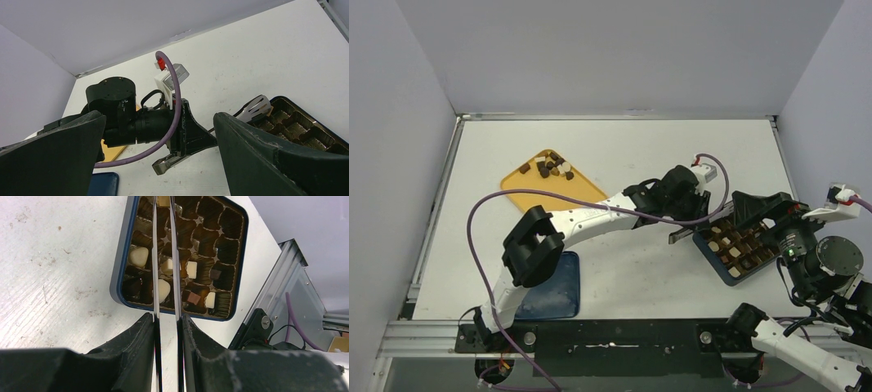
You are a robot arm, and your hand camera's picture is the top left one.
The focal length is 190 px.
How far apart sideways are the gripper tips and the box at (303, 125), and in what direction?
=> Right 12.4 inches
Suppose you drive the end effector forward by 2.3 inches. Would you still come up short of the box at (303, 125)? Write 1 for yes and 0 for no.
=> 1
